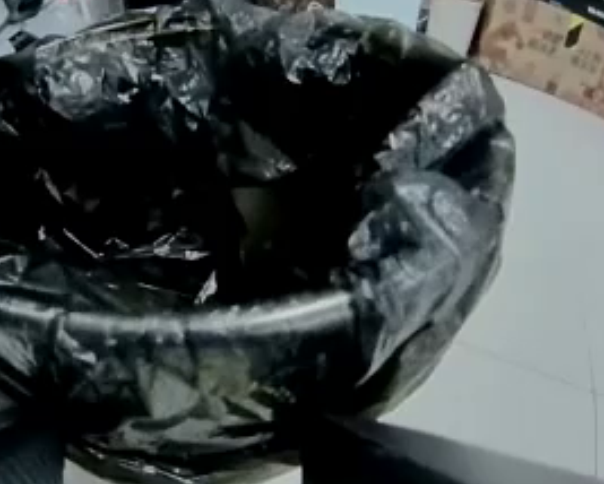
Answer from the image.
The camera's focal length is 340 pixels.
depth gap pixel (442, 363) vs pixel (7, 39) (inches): 9.6
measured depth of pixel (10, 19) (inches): 5.5
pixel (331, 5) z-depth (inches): 59.3
